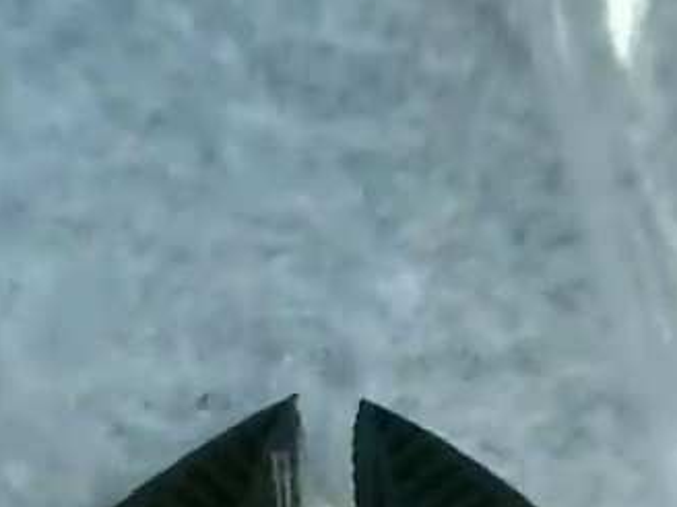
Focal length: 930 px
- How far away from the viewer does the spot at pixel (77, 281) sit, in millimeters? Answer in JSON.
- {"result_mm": 124}
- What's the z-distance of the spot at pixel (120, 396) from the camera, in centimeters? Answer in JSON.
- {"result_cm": 13.0}
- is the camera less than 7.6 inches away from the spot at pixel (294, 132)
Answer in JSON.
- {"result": true}
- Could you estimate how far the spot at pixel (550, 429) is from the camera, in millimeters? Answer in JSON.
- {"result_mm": 133}
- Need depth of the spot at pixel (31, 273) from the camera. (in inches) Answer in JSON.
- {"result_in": 4.8}
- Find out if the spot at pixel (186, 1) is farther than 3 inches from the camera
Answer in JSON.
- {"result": true}
